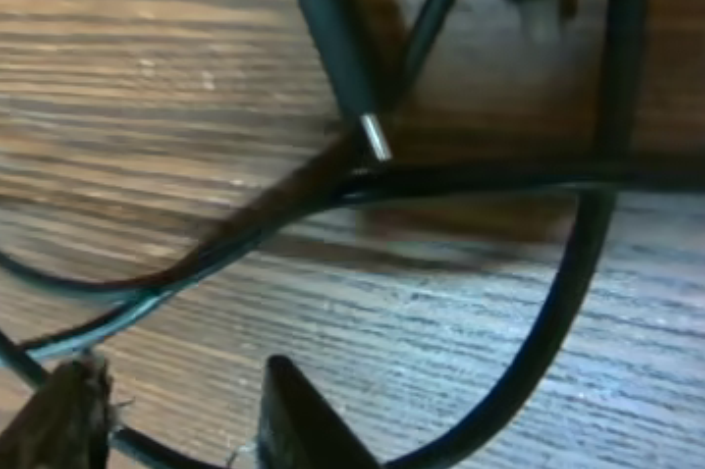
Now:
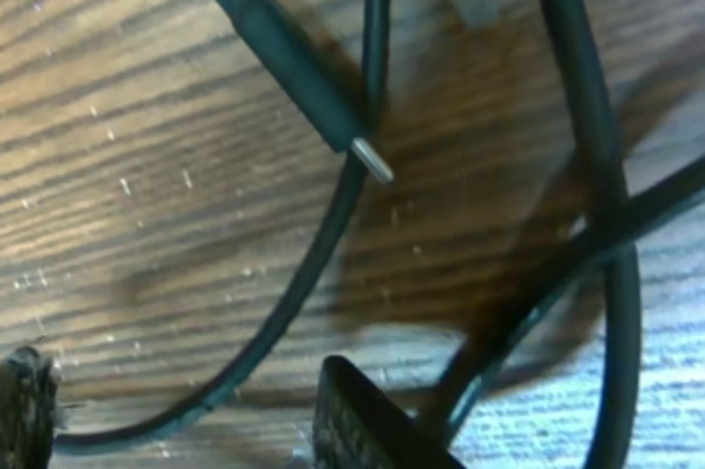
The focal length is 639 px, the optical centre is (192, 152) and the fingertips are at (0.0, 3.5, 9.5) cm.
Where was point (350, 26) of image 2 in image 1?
out of view
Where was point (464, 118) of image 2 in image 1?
[490, 121]
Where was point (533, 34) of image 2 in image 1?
[586, 73]
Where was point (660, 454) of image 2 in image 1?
[531, 441]
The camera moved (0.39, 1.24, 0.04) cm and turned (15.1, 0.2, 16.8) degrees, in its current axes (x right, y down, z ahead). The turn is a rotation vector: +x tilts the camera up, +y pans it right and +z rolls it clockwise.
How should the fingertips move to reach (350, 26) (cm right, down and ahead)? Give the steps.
Same point in image 1: out of view, so can't triangulate
Estimated depth ≈ 9.6 cm
Right of the camera = (x - centre x) · depth / focal length = (350 - 192) · 9.6 / 639 = 2.4 cm
Down from the camera = (y - centre y) · depth / focal length = (26 - 152) · 9.6 / 639 = -1.9 cm
From the fingertips = (right, down, depth) - fingertips = (2.4, -1.9, 9.6) - (0.0, 3.5, 9.5) = (2.4, -5.4, 0.1) cm
Would closing now pinch that exact spot? no
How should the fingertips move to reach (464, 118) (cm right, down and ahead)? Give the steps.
Same point in image 1: (490, 121)
Lens distortion: small
Corrected for the turn = (490, 121) rotated by (-15.1, -0.2, -16.8) degrees = (491, 203)
Shift in y = 203 - 118 = 85 px
Pixels from centre = 203 - 152 = 51 px
Depth = (focal length · move down - pixels from centre · move ahead) / shift = (639 · 1.24 - 51 · 0.04) / 85 = (792.36 - 2.04) / 85 = 790.32 / 85 = 9.3 cm
Right of the camera = (x - centre x) · depth / focal length = (464 - 192) · 9.3 / 639 = 4.0 cm
Down from the camera = (y - centre y) · depth / focal length = (118 - 152) · 9.3 / 639 = -0.5 cm
From the fingertips = (right, down, depth) - fingertips = (4.0, -0.5, 9.3) - (0.0, 3.5, 9.5) = (4.0, -4.0, -0.2) cm
Would closing now pinch that exact spot? no
